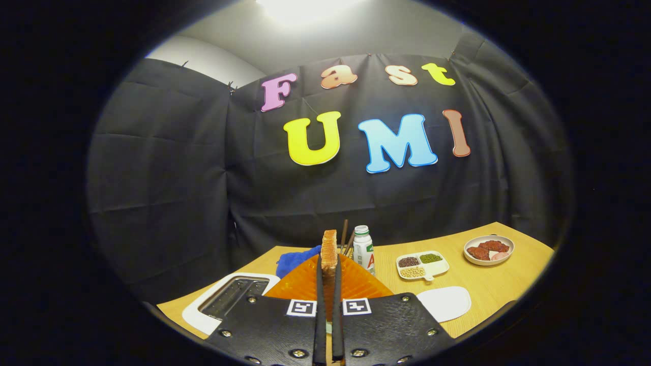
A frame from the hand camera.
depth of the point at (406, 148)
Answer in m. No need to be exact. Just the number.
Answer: 0.74
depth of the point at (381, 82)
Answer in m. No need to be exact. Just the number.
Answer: 0.76
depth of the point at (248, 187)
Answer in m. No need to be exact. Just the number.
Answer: 0.93
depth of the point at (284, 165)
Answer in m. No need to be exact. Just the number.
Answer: 0.88
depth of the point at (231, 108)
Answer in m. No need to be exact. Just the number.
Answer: 0.98
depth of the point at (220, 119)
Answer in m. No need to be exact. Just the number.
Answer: 0.90
